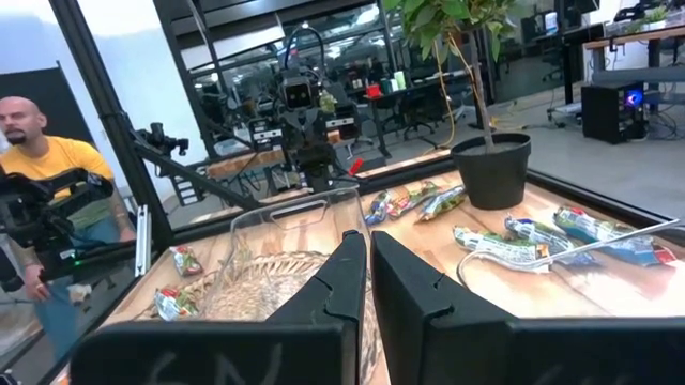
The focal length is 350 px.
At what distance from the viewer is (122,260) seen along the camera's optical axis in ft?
2.51

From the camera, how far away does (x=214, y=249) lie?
0.69 meters

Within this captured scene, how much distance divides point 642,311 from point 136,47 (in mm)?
3831

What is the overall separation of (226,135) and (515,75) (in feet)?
14.07

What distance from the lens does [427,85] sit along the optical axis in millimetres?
4471

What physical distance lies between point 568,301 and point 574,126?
417.7cm

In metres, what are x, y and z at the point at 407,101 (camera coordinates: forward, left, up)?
(4.907, -0.933, 1.270)

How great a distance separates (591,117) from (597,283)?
360.7cm

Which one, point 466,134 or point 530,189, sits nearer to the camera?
point 530,189

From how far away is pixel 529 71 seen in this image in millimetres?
4681

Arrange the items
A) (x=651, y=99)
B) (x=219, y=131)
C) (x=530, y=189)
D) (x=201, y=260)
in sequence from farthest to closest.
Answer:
(x=651, y=99)
(x=219, y=131)
(x=201, y=260)
(x=530, y=189)

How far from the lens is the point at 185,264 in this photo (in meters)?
0.61

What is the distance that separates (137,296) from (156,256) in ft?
0.57

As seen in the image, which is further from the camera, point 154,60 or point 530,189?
point 154,60

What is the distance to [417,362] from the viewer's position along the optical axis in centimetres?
6.4

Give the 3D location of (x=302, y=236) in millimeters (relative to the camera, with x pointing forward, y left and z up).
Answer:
(639, 71, -84)

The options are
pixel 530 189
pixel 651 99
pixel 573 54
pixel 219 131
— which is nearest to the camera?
pixel 530 189

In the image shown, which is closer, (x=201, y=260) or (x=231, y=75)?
(x=201, y=260)

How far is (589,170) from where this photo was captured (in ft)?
8.54

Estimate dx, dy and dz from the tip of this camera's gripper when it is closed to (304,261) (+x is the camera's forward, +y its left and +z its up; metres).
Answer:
(0.437, 0.068, -0.092)

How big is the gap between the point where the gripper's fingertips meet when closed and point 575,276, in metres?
0.35

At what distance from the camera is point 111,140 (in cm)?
67.8

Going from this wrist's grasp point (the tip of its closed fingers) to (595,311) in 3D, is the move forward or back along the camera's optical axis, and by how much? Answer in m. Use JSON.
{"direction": "forward", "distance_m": 0.204}

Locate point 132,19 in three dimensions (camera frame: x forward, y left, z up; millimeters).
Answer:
(3090, 1872, 1537)

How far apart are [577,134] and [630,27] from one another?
0.99 m

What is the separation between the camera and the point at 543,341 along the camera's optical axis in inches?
1.40

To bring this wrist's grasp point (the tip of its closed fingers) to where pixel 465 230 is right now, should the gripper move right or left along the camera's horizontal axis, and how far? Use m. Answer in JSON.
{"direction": "right", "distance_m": 0.155}
